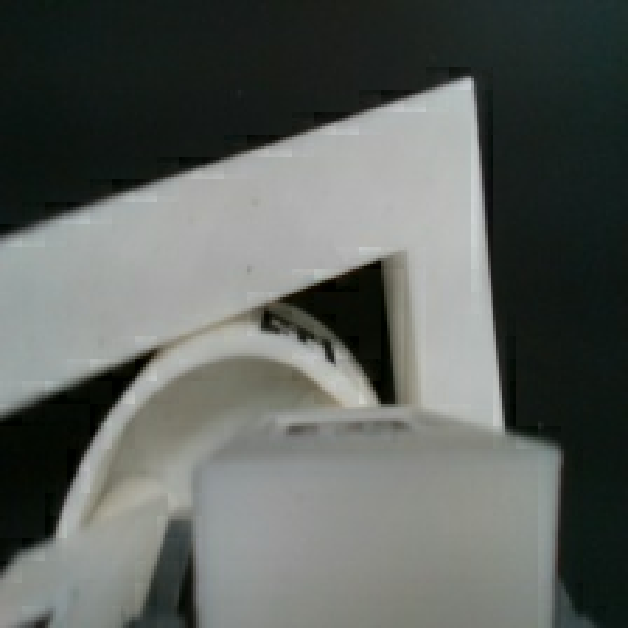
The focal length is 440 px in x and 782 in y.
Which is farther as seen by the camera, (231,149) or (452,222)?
(231,149)

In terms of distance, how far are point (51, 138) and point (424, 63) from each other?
0.360 ft

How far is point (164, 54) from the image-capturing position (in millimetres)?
128

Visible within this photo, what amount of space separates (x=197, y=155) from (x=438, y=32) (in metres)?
0.076

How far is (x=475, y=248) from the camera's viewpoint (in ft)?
0.363

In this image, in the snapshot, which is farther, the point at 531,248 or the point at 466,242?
the point at 531,248

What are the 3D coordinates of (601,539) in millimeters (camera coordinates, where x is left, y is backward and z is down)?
(-97, -151, 44)

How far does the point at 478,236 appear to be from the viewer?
4.36 inches

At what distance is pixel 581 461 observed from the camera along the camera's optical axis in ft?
0.489

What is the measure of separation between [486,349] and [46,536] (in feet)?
0.426

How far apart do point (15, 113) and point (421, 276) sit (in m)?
0.115

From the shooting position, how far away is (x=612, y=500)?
5.95 inches

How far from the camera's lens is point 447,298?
11.1 cm

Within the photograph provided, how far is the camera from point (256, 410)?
0.396ft

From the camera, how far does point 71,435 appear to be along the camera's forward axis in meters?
0.132

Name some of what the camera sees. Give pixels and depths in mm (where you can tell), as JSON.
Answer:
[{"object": "seat", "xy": [183, 407], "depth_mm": 116}, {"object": "held leg", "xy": [351, 520]}]

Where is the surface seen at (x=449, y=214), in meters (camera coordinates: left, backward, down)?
(-0.033, -0.110, -0.013)
